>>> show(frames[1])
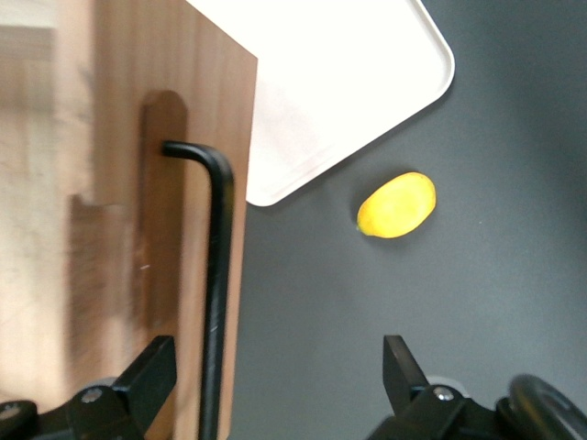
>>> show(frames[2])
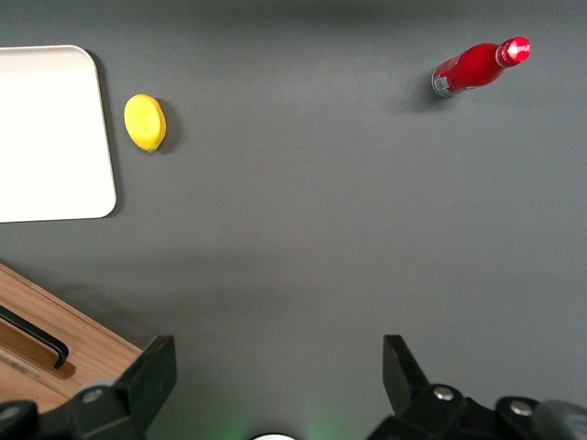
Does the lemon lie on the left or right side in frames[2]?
Left.

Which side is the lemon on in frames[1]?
Right.

